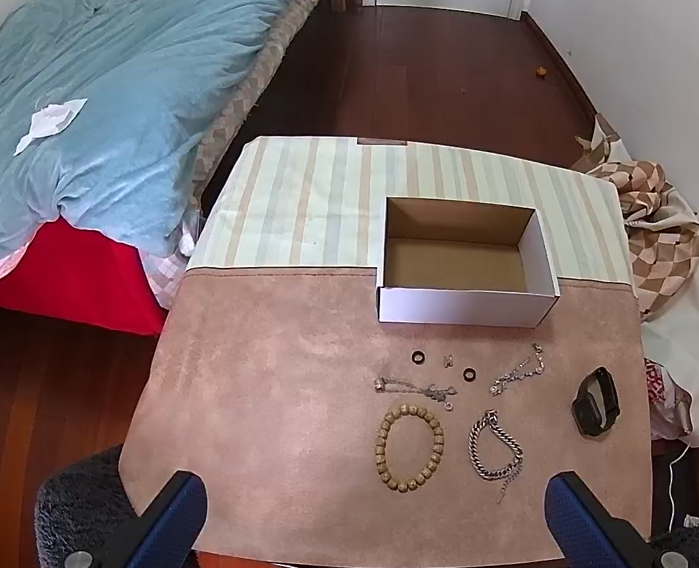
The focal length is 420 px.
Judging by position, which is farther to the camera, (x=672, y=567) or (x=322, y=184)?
(x=322, y=184)

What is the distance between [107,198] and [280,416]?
14.28 inches

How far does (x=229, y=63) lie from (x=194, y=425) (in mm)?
600

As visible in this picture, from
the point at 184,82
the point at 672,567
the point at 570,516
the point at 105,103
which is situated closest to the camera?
the point at 672,567

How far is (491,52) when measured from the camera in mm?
1730

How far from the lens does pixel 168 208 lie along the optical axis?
1.722 feet

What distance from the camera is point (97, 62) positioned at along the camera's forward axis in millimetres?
669

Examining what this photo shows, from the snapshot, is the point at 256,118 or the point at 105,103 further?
the point at 256,118

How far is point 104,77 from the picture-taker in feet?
1.696

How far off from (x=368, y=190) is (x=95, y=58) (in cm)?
73.5

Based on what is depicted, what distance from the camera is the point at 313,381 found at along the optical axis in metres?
0.409

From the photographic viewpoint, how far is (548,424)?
0.370 metres

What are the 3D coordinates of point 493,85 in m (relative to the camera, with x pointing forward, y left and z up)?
(1.532, -0.582, 0.861)

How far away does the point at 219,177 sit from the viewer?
0.772 metres

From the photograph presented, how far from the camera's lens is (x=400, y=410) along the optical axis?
15.11 inches

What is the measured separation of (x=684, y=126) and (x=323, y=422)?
1186mm

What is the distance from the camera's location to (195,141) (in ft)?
1.843

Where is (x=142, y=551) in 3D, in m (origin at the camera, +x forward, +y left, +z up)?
(0.067, 0.047, -0.055)

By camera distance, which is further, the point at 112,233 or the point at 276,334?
the point at 112,233

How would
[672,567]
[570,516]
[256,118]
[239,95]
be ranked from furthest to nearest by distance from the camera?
[256,118] > [239,95] > [570,516] > [672,567]

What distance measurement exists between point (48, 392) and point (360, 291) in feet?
3.170

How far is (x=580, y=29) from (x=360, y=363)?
1836mm

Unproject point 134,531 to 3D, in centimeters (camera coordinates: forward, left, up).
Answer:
(7.2, 5.1, -5.4)
